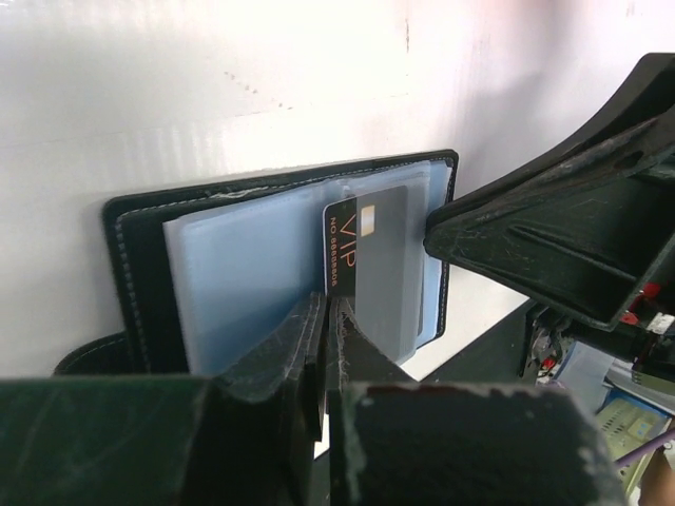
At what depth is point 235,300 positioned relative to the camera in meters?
0.14

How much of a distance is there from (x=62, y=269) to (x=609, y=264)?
0.19 metres

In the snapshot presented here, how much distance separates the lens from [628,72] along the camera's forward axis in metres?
0.32

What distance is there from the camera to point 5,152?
0.304 feet

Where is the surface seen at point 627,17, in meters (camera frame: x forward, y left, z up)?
(0.284, -0.198, 0.167)

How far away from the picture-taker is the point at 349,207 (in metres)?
0.15

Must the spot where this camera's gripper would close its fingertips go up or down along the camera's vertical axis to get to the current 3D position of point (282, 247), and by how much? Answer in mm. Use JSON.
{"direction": "up", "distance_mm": 20}

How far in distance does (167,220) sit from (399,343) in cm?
12.7

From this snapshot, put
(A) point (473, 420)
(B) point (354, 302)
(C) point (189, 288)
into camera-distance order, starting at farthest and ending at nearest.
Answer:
(B) point (354, 302) > (C) point (189, 288) > (A) point (473, 420)

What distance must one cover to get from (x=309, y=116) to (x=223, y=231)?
0.05 metres

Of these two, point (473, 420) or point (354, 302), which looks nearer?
point (473, 420)

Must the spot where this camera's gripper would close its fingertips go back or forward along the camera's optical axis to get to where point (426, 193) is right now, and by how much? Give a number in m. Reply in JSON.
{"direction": "forward", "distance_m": 0.040}

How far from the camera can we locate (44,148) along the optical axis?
0.10 meters

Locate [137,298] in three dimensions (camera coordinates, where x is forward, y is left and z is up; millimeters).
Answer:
(119, 59, -12)

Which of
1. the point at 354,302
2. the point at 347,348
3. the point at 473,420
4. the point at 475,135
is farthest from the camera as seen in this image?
the point at 475,135

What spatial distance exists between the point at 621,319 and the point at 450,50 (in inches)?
5.34

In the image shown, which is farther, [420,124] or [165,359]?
[420,124]

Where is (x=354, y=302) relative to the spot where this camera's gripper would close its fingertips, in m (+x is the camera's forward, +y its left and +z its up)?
(0.017, -0.010, -0.002)

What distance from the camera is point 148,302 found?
0.12 m

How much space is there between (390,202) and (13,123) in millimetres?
124

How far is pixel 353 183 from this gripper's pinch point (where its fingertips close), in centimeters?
4.6

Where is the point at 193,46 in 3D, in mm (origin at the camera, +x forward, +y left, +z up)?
(111, 40, 57)

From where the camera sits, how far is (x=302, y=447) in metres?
0.06

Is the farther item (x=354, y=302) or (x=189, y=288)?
(x=354, y=302)

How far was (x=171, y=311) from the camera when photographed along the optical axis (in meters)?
0.13

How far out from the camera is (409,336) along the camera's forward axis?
0.21 metres

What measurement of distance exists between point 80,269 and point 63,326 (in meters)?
0.02
